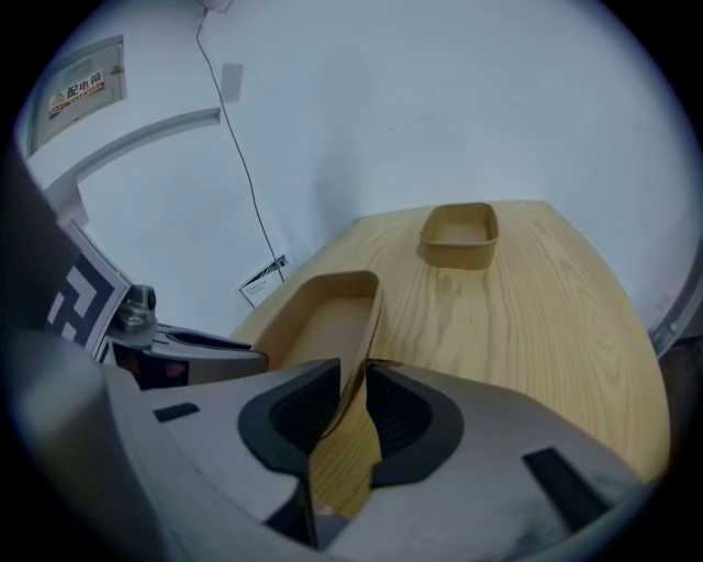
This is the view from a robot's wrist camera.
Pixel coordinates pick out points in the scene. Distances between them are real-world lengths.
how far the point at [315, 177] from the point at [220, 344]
62.8 centimetres
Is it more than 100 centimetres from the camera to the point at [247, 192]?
no
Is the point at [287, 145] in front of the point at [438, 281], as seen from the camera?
no
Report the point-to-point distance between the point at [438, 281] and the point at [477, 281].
4.9 centimetres
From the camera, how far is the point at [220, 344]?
13.4 centimetres
